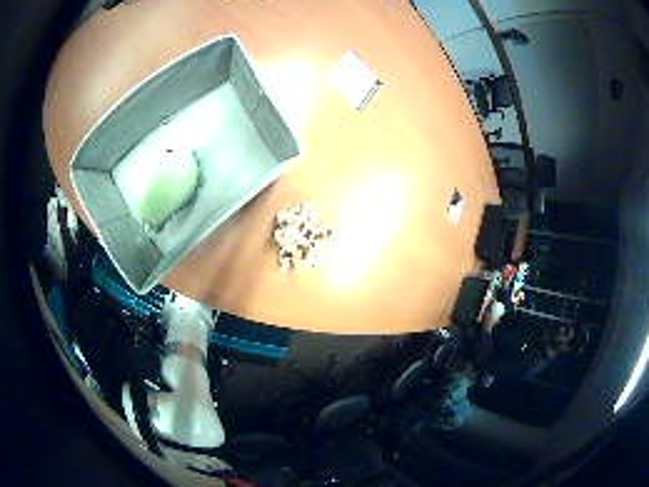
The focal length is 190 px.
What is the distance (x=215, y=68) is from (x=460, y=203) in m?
1.15

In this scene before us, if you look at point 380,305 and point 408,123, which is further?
point 380,305

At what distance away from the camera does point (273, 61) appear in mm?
298

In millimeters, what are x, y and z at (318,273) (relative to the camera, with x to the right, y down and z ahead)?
(-18, 83, 522)

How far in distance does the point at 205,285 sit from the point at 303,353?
4.752 ft

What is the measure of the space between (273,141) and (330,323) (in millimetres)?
538

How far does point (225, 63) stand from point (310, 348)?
1.84m

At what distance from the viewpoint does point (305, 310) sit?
1.763 feet

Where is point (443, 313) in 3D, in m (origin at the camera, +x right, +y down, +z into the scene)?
(0.743, 0.499, 1.050)

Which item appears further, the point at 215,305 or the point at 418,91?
the point at 418,91

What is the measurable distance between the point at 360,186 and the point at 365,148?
0.371 feet

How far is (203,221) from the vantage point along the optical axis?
13.59 inches

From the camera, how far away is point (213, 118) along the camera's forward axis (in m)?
0.30

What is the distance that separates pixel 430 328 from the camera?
100.1 cm

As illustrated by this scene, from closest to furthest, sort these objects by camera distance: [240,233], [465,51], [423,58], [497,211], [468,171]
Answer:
[240,233] → [423,58] → [468,171] → [497,211] → [465,51]

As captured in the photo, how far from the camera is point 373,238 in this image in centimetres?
58.2

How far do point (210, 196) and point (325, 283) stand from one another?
0.37 m

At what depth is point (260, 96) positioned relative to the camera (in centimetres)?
22.2

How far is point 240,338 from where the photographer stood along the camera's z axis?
1.640 ft

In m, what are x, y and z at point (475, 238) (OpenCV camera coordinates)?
(1.080, 0.016, 1.075)

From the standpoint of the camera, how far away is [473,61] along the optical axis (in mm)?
1113

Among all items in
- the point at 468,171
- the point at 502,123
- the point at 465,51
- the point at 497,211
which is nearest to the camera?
the point at 468,171

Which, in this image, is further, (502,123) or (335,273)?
(502,123)
